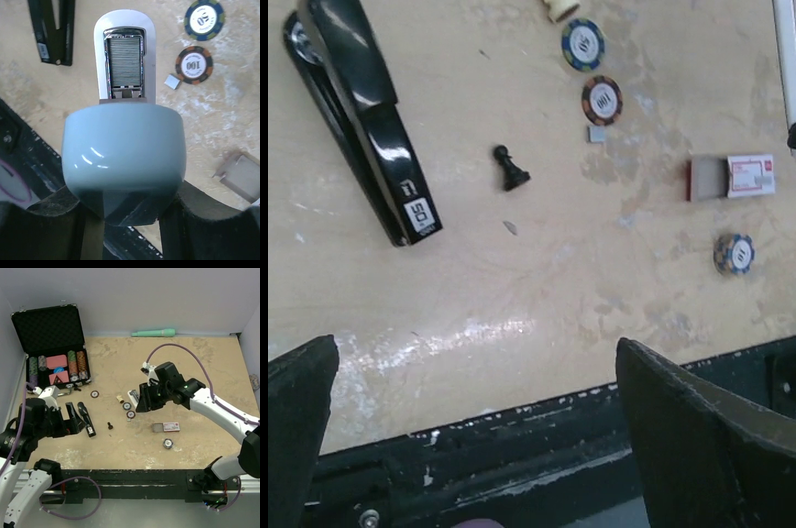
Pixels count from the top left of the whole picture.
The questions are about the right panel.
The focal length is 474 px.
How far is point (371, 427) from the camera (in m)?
0.322
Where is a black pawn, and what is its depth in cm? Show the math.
Location: (509, 169)
Edge pixels: (505, 147), (517, 186)
Span in the image = sqrt((517 - 505)^2 + (186 - 147)^2) = 41 px
Real span ≈ 3.0 cm
Depth = focal length * real span / span in the image = 474 * 3.0 / 41 = 34.7 cm
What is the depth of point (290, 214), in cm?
28.8
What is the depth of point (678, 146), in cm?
42.5
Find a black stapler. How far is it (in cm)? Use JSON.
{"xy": [363, 110], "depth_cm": 24.7}
